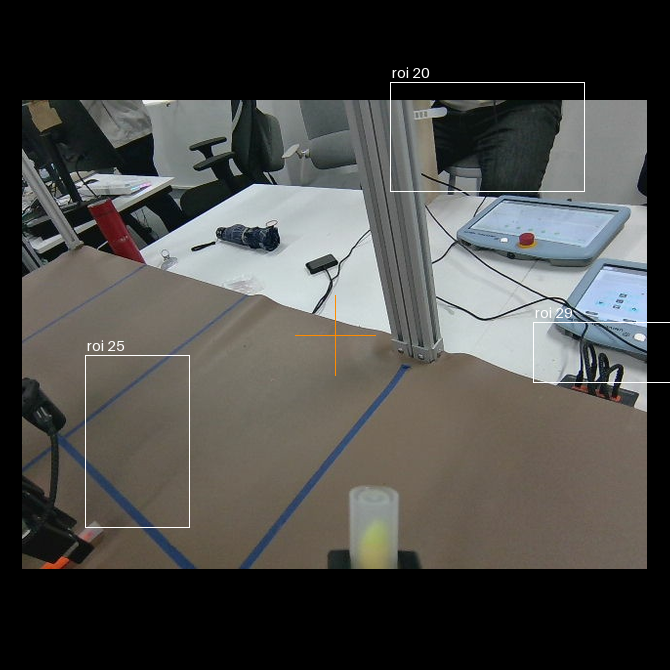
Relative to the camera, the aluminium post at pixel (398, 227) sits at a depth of 50.4 cm.
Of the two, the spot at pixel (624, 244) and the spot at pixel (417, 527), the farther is the spot at pixel (624, 244).
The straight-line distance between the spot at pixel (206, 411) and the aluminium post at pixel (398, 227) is 37.8 cm.
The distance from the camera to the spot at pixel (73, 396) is 76.7 cm.
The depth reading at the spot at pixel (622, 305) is 72.6 cm.
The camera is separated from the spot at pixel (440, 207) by 122.9 cm.
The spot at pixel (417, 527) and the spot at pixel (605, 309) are 51.1 cm apart.
